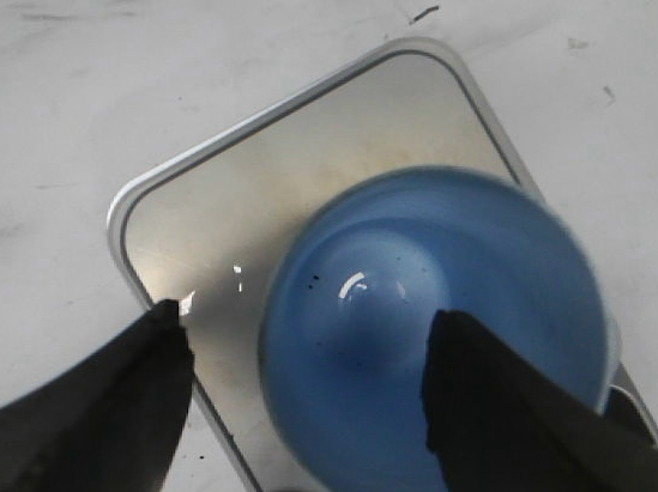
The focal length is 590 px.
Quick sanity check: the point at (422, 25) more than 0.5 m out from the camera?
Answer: No.
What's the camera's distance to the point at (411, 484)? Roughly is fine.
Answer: Roughly 0.13 m.
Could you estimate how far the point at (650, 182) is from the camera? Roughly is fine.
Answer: Roughly 0.26 m.
